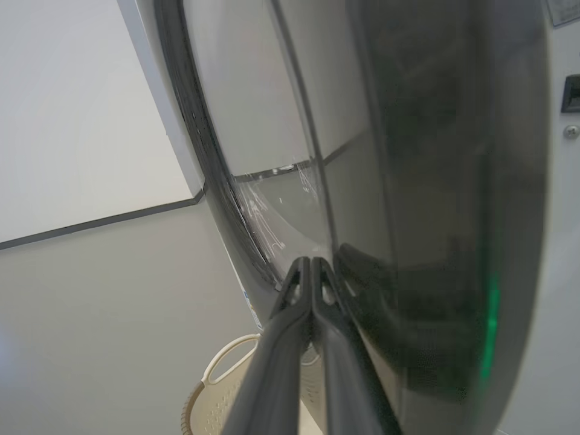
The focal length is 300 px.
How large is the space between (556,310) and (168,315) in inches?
31.08

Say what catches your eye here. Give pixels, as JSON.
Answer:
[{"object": "door", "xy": [428, 181]}]

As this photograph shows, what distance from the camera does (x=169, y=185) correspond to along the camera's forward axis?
1457 mm

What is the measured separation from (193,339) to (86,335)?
0.324 m

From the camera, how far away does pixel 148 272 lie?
3.254 ft

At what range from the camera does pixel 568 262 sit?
170 mm

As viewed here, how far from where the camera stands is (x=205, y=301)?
0.792m

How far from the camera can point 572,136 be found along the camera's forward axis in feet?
0.492

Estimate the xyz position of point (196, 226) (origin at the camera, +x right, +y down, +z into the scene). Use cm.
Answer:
(-39.1, 3.7, 126.1)

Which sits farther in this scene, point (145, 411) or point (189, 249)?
point (189, 249)

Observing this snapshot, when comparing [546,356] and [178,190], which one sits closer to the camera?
[546,356]

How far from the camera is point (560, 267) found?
17.4cm

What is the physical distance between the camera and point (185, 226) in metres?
1.283

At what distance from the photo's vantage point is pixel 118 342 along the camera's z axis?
73.1 cm

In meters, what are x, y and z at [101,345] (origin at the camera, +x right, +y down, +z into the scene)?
(-0.462, 0.313, 0.735)

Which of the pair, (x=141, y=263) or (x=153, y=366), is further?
(x=141, y=263)

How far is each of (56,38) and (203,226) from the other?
0.883 m

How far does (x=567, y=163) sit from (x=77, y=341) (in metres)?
0.984
